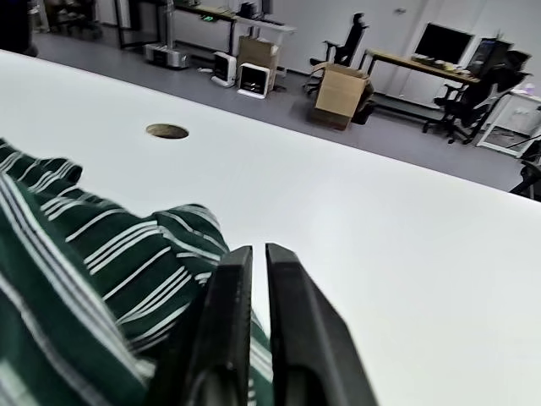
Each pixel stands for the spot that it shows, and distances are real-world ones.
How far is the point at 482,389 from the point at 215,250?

21.2 centimeters

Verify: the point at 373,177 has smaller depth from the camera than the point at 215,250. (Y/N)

N

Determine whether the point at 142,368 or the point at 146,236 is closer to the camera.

The point at 142,368

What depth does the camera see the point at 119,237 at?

17.8 centimeters

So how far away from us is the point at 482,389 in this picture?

17.4 centimeters

